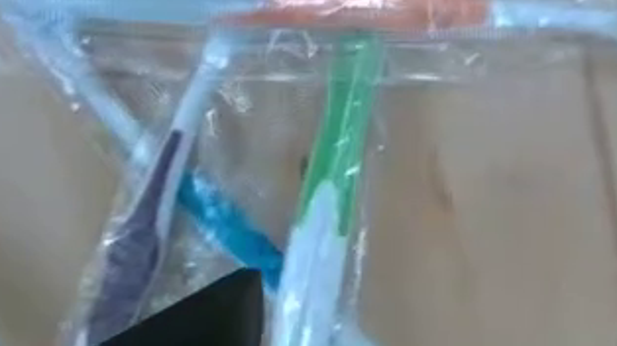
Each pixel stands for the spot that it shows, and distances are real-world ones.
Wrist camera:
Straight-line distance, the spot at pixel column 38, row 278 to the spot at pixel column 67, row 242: 1.2 cm.
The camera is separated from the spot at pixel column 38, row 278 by 16.6 cm.
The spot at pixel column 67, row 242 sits 16.5 cm from the camera.
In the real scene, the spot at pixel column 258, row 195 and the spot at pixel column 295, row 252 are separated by 1.8 cm, point to point.
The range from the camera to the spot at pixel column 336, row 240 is 15.3 cm.
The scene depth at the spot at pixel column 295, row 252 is 15.3 cm.
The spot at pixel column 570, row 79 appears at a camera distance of 15.6 cm.
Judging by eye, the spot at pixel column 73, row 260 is 16.5 cm from the camera.
